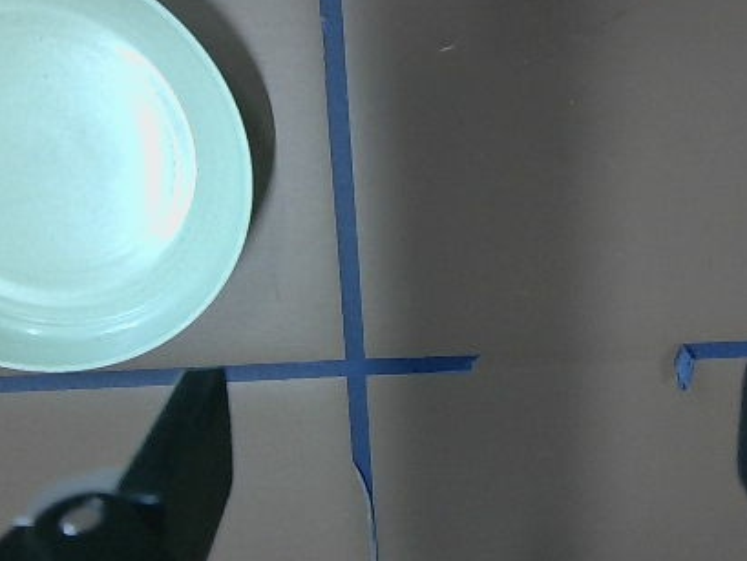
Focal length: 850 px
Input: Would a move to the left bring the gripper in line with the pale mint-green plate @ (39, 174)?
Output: yes
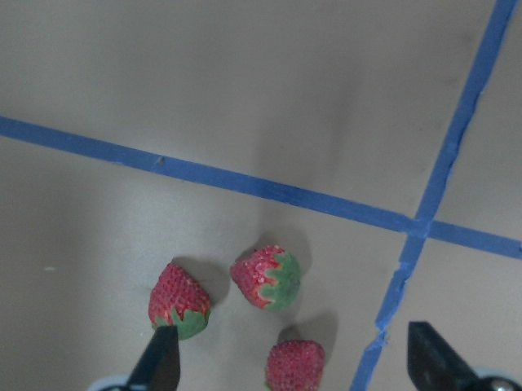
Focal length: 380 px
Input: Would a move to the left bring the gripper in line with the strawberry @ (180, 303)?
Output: yes
